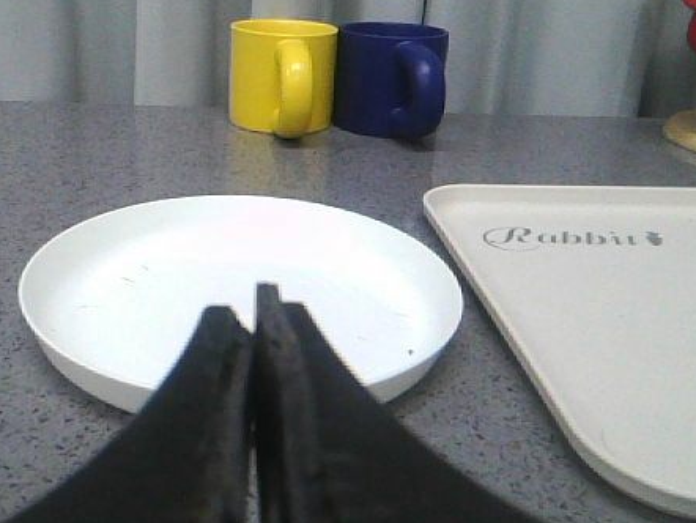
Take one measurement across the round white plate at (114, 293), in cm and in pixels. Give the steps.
Physical span ~ 18.0 cm
Opposite edges: (23, 309), (458, 290)
Span in the image = sqrt((458 - 23)**2 + (309 - 290)**2) = 435 px
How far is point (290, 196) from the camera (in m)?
0.491
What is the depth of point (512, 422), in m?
0.275
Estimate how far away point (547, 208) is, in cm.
46.9
